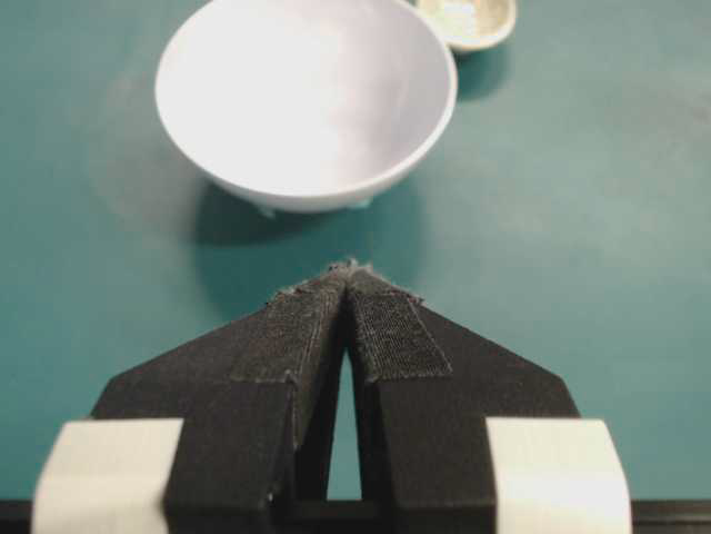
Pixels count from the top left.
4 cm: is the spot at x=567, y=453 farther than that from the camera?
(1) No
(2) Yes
2
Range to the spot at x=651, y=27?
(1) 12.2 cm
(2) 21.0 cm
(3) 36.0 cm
3
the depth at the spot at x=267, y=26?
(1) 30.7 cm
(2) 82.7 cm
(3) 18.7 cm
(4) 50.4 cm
1
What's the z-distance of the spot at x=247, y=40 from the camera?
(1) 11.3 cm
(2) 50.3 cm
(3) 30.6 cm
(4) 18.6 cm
3
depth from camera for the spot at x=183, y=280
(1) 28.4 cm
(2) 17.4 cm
1
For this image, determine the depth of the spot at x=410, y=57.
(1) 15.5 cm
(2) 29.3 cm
2
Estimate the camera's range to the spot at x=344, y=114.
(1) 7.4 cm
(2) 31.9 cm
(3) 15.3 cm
2
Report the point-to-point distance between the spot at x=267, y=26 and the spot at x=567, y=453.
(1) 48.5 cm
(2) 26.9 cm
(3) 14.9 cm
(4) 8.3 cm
2
